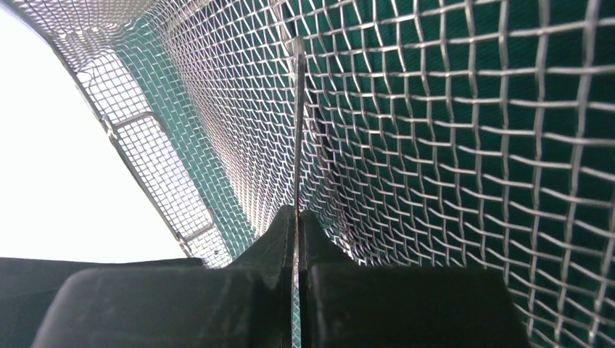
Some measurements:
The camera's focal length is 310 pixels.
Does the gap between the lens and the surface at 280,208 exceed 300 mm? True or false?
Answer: False.
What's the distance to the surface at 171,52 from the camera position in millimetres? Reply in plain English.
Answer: It's about 219 mm away.
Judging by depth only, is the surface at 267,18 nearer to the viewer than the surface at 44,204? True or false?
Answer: True.
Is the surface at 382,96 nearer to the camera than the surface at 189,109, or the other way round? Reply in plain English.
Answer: The surface at 382,96.
